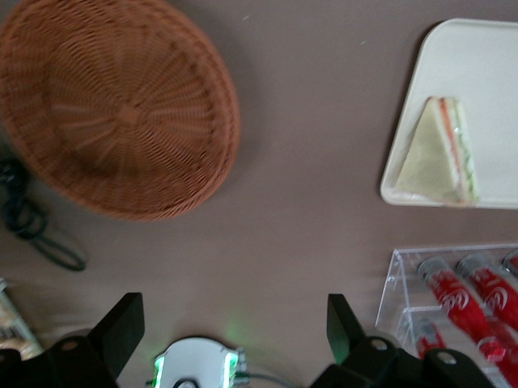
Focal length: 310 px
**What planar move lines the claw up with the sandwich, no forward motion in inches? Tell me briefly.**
Translate 9.7 inches to the right and 2.6 inches up.

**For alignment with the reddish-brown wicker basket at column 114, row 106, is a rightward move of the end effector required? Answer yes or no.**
No

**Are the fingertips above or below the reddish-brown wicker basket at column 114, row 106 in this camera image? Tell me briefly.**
The fingertips appear below the reddish-brown wicker basket at column 114, row 106 in the camera image.

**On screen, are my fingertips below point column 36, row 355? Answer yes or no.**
No.

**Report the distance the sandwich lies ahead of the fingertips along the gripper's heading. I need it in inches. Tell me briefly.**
Around 10.4 inches forward.

